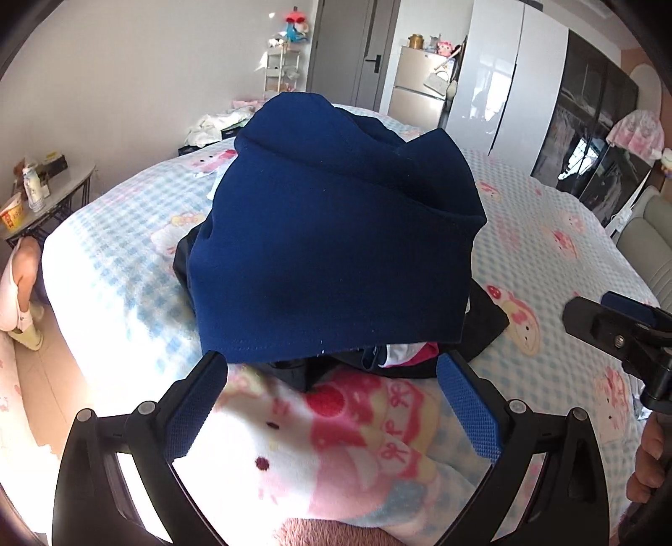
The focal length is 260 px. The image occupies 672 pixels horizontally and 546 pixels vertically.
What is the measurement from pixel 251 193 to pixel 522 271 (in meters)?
0.561

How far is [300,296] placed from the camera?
163 mm

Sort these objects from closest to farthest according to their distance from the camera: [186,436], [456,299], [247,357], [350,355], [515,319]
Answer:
[186,436]
[456,299]
[247,357]
[350,355]
[515,319]

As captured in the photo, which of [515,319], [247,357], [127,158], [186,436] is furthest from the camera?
[127,158]

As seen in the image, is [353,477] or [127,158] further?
[127,158]

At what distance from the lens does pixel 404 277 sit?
0.152 metres

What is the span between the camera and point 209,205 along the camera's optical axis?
0.441 meters

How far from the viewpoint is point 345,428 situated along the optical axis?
197mm

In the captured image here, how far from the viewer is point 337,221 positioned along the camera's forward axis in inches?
6.17

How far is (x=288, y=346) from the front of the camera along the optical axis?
0.555 ft

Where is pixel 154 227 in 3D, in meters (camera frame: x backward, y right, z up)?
(-0.373, -0.305, 0.090)

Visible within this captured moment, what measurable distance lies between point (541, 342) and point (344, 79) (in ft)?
9.232

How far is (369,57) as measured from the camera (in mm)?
1846

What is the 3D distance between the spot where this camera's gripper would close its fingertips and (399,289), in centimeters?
5.5

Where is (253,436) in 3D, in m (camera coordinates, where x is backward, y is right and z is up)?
(-0.179, -0.063, -0.129)

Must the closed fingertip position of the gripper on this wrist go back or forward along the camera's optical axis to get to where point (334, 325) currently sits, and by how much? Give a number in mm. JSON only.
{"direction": "forward", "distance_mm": 31}

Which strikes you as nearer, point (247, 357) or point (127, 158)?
point (247, 357)

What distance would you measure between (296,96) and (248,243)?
0.459 ft

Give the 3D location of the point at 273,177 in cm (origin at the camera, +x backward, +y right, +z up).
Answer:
(-16.5, -3.9, 6.9)

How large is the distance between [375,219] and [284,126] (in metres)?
0.110

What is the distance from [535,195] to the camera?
78.3 cm

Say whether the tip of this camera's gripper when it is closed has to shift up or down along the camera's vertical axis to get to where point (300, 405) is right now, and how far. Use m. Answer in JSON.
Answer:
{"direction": "down", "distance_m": 0.078}

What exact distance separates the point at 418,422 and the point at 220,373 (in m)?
0.197

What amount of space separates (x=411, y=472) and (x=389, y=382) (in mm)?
96

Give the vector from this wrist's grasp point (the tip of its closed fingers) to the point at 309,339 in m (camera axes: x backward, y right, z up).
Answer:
(-0.035, -0.013, -0.005)

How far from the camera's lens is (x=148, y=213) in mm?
401
